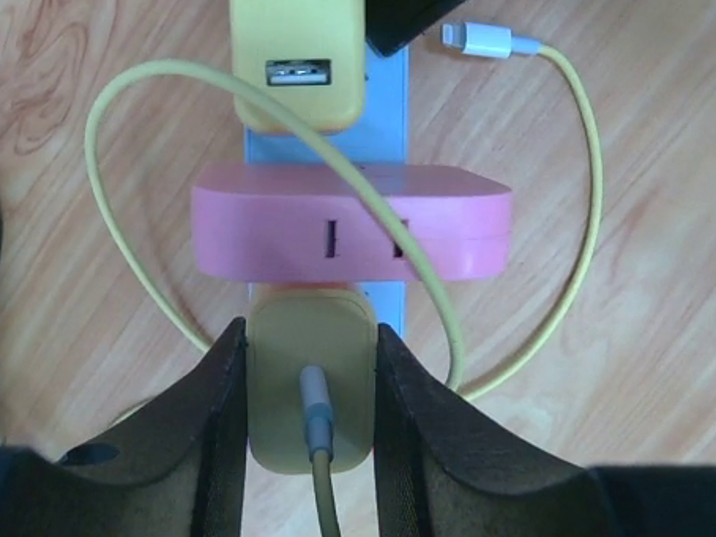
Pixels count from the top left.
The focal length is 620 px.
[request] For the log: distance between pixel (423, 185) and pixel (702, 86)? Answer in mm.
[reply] 121 mm
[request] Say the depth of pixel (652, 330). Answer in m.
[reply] 0.205 m
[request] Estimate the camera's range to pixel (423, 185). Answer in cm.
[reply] 11.9 cm
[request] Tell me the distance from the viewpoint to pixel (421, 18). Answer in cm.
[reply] 13.3 cm
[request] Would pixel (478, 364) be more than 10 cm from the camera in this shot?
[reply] yep
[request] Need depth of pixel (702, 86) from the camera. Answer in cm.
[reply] 18.8 cm
